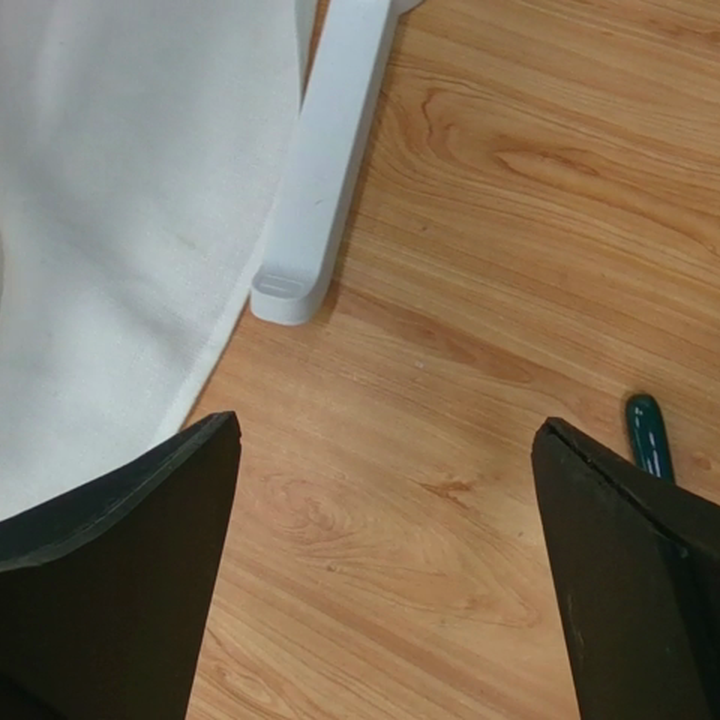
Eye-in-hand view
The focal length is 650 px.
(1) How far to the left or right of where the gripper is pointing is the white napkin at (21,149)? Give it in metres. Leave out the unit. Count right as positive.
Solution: -0.194
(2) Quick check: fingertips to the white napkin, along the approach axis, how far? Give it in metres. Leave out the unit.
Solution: 0.221
